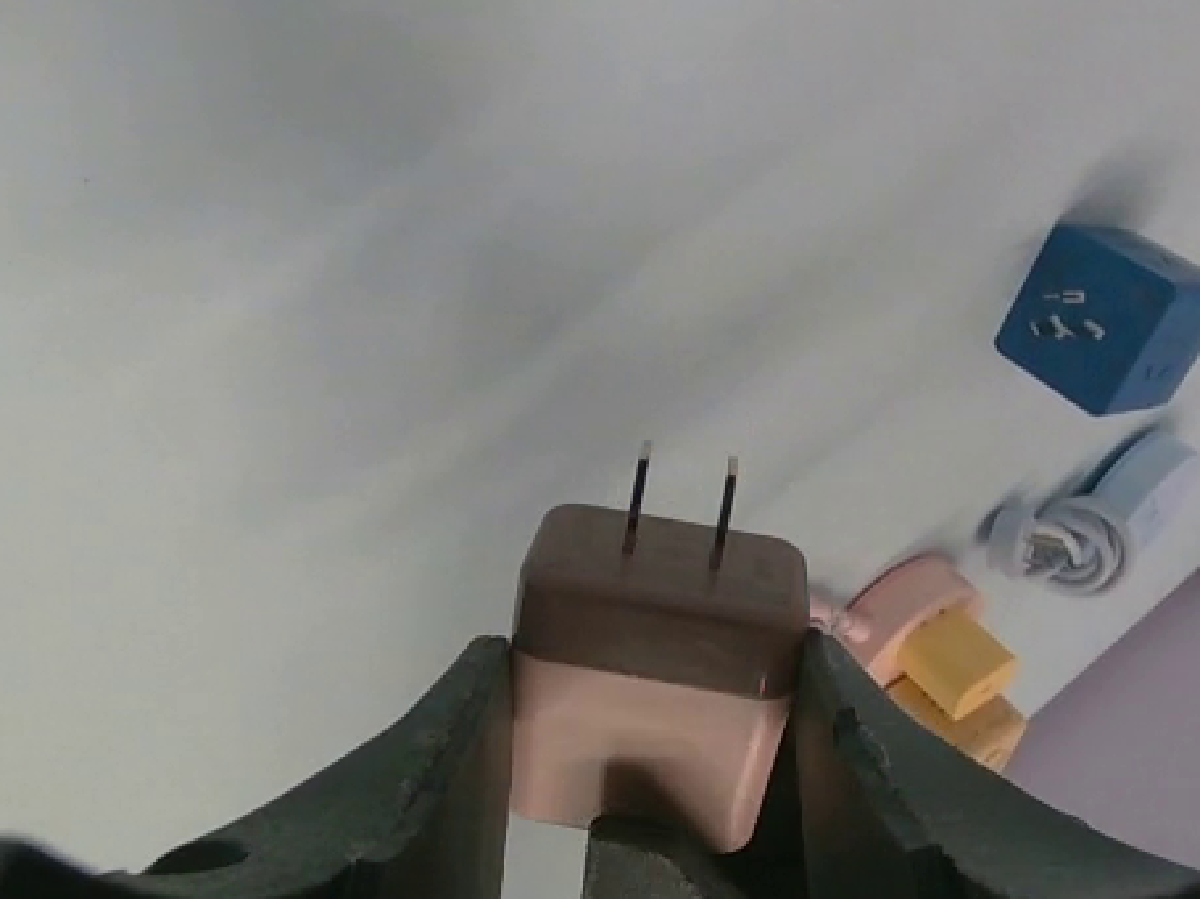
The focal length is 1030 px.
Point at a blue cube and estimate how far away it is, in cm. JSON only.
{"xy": [1111, 325], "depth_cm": 40.8}
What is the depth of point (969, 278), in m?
0.402
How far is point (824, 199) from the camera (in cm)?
32.4
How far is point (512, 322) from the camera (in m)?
0.280
